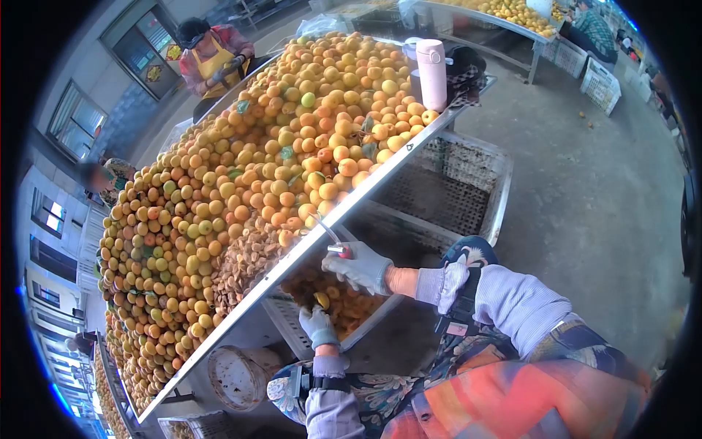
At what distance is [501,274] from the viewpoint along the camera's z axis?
10.36 inches

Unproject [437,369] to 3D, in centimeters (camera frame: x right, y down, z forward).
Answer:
(16.3, 28.8, 36.7)

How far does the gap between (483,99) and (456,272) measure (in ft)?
4.091

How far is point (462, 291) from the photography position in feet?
0.929

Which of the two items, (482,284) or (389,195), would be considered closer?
(482,284)

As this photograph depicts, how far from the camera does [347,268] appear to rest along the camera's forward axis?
34.8 centimetres

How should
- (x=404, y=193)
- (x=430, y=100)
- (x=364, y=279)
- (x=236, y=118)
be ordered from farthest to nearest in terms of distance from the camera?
1. (x=404, y=193)
2. (x=236, y=118)
3. (x=430, y=100)
4. (x=364, y=279)

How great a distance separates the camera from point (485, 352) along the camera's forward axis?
0.312 m

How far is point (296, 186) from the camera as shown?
1.727 ft

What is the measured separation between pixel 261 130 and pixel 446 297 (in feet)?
2.254

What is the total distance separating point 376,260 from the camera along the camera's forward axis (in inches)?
13.56

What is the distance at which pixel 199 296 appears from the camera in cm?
47.7

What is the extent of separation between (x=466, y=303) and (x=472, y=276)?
1.60 inches

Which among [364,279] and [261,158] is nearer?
[364,279]

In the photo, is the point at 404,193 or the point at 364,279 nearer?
the point at 364,279

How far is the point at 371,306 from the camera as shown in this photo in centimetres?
65.6

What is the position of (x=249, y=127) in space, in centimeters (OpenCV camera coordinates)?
(-34.5, -31.6, 60.7)

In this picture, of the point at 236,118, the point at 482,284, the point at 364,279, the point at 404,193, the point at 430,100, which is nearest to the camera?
the point at 482,284

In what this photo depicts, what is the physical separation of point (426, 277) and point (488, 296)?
98mm

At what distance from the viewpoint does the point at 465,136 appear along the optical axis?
2.123 ft

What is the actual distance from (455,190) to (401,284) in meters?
0.677

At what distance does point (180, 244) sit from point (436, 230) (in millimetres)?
710

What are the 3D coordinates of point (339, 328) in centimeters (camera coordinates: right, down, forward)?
(-5.2, 30.4, 62.2)
